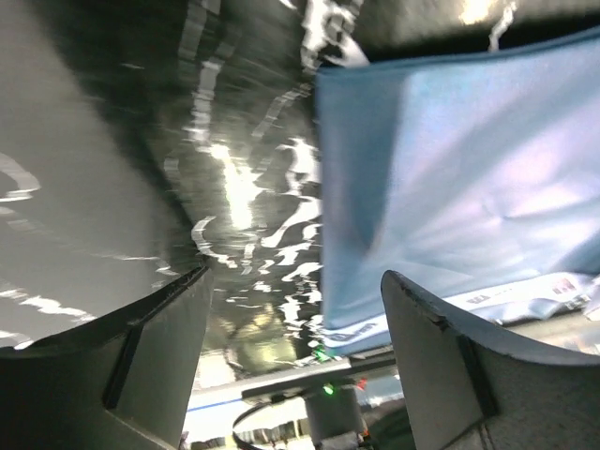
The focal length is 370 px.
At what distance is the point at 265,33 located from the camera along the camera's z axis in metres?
0.075

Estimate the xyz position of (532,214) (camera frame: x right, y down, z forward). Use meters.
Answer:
(0.107, -0.007, 0.169)

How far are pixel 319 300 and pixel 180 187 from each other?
0.419ft

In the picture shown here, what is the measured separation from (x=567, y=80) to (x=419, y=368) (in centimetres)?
9.0

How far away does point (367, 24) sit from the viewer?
0.256 feet

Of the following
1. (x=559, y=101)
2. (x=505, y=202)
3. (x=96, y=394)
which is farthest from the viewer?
(x=505, y=202)

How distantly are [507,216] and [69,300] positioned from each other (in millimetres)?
197

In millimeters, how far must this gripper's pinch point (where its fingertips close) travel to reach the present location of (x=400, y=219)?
48

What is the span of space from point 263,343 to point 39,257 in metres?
0.173

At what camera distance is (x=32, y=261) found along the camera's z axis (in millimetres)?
127

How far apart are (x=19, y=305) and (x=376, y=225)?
0.500 ft

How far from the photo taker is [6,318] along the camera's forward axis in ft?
0.519

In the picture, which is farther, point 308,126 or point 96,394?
point 308,126

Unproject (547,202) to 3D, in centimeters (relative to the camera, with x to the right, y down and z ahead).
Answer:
(11.1, -1.1, 16.2)

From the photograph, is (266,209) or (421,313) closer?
(421,313)

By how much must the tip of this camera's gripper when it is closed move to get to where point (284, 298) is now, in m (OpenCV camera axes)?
(-0.007, 0.019, 0.053)

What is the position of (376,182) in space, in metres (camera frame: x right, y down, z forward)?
(0.026, -0.016, 0.125)

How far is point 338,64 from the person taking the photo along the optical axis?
8.5 centimetres

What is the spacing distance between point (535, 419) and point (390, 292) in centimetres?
7.6

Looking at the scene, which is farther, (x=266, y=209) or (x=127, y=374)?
(x=266, y=209)

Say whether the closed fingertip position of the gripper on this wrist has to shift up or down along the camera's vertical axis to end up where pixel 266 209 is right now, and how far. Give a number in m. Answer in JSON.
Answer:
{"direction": "up", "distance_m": 0.026}

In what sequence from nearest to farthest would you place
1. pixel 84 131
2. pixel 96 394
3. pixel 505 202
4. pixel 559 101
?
pixel 96 394, pixel 84 131, pixel 559 101, pixel 505 202

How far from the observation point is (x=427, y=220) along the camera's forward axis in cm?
15.4

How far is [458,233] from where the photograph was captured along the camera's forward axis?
0.171m

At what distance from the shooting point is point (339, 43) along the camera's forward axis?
0.080 metres

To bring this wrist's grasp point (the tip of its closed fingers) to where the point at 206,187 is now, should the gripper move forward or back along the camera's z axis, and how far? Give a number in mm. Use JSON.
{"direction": "back", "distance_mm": 37}

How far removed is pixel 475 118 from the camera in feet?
0.352
